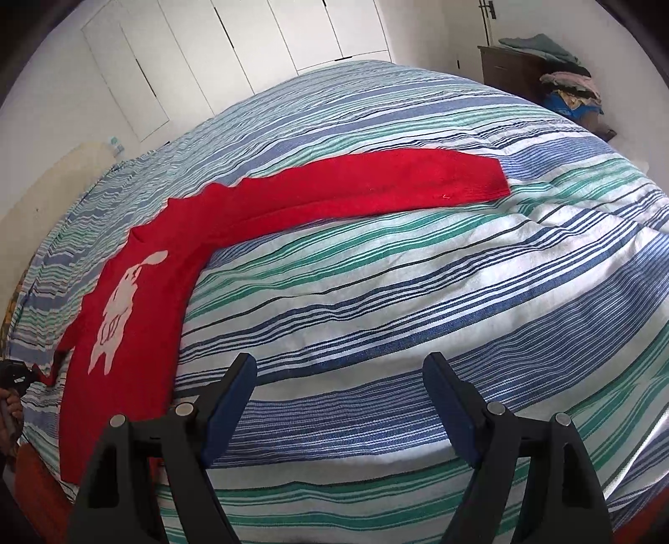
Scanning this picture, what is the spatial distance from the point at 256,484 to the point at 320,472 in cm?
4.2

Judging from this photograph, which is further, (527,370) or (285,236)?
(285,236)

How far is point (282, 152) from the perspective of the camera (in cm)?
37.6

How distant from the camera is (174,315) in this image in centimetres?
22.2

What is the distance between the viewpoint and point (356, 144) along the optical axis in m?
0.315

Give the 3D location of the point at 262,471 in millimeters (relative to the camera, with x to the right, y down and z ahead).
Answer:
(-44, 106, 117)

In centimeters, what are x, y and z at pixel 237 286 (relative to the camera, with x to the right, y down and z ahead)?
(-9.1, -0.2, 21.8)

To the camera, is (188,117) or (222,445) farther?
(188,117)

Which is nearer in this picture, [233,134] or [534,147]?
[534,147]

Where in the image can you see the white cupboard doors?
[250,50]

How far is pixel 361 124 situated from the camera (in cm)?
36.0

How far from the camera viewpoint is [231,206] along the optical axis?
0.314 meters

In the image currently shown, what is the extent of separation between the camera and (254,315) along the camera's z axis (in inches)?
7.61

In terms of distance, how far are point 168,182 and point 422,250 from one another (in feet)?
2.461

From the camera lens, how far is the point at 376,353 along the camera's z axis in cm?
14.7

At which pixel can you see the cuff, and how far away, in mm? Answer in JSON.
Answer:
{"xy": [489, 178], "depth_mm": 209}

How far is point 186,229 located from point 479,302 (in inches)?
14.70

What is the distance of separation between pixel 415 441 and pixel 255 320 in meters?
0.141

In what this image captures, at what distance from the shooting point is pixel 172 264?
0.282 meters
